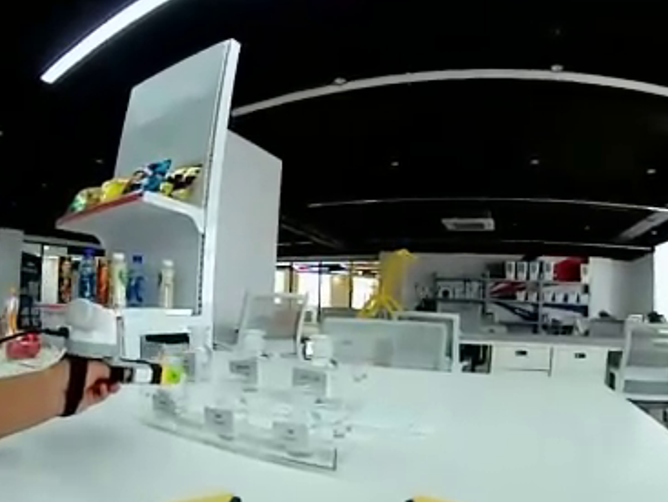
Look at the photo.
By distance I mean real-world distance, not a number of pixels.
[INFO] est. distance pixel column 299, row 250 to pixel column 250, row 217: 1.90m
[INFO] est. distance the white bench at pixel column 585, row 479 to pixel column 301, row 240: 5.34m
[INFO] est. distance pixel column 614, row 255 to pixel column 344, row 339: 5.34m
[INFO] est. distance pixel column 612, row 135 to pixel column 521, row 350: 2.57m
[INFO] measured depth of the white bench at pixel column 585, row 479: 0.33m
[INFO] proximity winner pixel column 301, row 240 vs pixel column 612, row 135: Pixel column 612, row 135
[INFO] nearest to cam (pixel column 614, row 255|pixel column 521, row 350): Pixel column 521, row 350
